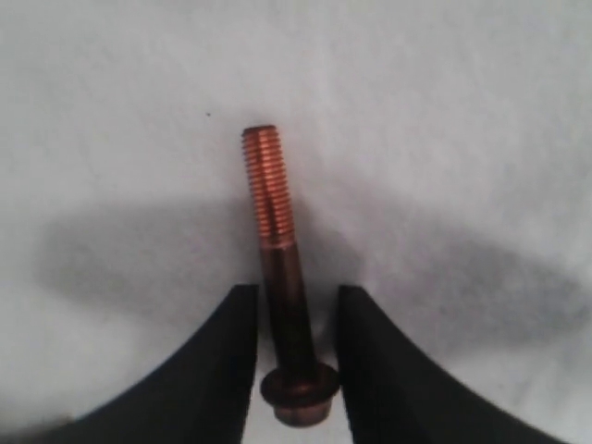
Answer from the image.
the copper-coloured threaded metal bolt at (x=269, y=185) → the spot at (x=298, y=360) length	4.3cm
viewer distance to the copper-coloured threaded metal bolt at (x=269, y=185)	10.8cm
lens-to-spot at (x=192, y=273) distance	13.0cm
